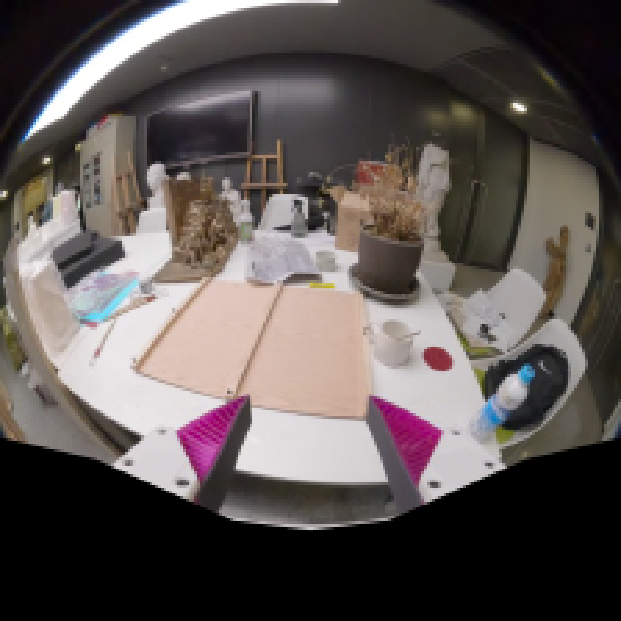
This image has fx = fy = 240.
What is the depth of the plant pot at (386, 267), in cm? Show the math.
Real span ~ 19.4 cm
Opposite edges: (357, 252), (413, 270)
Span in pixels = sqrt((413 - 357)**2 + (270 - 252)**2) = 59 px
Depth = focal length * real span / span in pixels = 240 * 19.4 / 59 = 78.9 cm
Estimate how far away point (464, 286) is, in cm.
266.4
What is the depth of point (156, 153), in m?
2.08
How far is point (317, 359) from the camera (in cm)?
56.8
